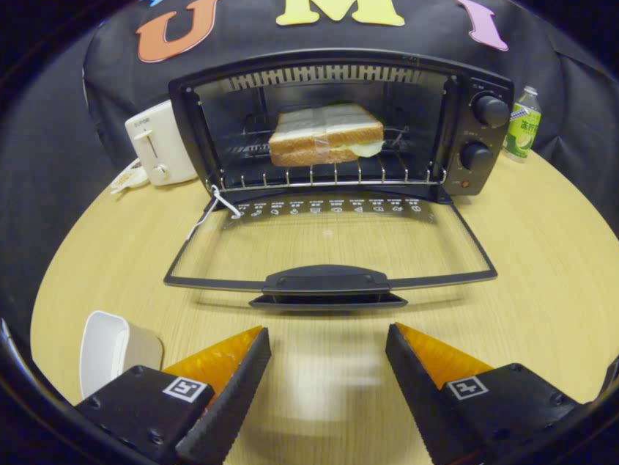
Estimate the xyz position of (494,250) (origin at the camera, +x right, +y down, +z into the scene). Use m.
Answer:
(0.203, 0.022, 0.201)

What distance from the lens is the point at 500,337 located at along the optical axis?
0.13 m

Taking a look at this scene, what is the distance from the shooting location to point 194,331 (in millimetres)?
166

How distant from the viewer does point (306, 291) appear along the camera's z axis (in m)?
0.15

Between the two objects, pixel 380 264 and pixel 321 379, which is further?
pixel 380 264

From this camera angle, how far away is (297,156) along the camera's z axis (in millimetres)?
207

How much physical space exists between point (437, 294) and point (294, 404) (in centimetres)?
15.4

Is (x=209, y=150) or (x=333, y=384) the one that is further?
(x=209, y=150)

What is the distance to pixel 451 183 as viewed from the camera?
22.5cm

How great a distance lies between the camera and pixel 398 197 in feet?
0.86

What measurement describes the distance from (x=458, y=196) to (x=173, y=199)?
41.5cm

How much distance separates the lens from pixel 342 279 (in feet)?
0.51

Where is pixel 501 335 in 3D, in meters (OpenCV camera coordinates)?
(0.161, 0.101, 0.130)

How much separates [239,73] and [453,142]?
217 millimetres

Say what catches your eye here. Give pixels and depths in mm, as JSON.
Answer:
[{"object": "toaster oven", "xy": [337, 128], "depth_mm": 194}]

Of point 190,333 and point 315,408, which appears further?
point 190,333

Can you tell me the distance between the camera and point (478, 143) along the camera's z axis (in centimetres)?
17.5

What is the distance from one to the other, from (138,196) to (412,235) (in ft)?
1.48
